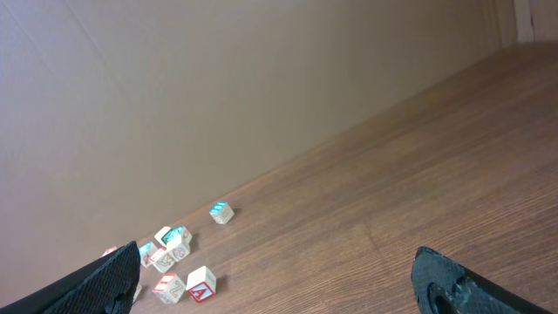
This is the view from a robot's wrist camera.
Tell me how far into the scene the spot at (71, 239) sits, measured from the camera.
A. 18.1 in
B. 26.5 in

B. 26.5 in

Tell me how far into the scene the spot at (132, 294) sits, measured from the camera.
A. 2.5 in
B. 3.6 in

B. 3.6 in

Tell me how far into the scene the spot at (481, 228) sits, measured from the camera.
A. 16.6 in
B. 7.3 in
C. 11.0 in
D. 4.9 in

C. 11.0 in

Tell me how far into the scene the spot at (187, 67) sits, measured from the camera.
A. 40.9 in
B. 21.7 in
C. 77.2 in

B. 21.7 in

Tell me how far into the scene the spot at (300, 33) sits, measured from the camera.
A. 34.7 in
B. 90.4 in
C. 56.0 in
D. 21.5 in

D. 21.5 in

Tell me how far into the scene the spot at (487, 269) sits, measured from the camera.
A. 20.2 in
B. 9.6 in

B. 9.6 in

